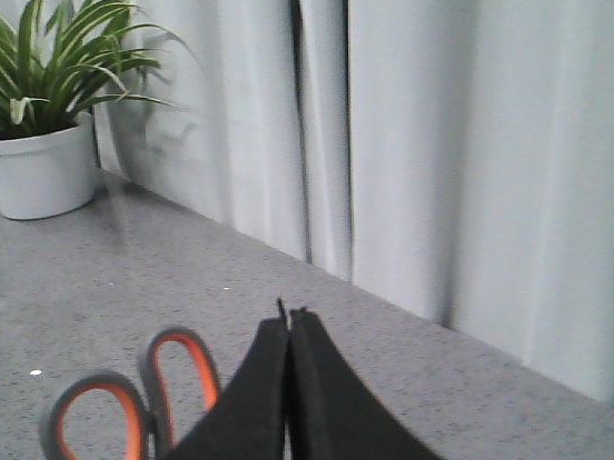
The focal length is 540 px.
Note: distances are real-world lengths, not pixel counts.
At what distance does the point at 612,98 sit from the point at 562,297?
0.505 feet

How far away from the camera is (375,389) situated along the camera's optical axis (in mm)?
450

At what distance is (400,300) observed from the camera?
561 millimetres

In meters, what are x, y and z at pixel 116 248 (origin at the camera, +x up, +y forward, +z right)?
(-0.024, 0.716, -0.252)

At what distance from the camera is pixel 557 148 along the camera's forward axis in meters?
0.385

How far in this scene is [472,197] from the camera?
504mm

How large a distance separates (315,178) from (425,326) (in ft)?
0.637

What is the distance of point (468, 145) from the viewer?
19.37 inches

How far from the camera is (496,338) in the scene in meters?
0.505

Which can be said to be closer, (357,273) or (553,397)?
(553,397)

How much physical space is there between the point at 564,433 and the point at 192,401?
0.913 ft

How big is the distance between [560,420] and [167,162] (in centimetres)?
62.3

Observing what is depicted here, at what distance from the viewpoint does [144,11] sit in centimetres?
72.6

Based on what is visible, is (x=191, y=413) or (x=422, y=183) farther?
(x=422, y=183)

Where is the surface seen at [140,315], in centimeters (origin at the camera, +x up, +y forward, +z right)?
(-8.8, 56.5, -17.2)

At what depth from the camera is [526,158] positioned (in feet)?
1.431

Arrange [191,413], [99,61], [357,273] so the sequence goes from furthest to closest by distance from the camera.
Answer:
[99,61], [357,273], [191,413]

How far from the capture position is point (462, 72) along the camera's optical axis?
471mm

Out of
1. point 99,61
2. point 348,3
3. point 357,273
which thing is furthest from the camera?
point 99,61

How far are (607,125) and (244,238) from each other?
1.520ft

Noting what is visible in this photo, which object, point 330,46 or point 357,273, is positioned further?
point 357,273

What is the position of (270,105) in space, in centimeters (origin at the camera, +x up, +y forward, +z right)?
(13.8, 59.6, -4.0)

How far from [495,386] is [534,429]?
47 millimetres
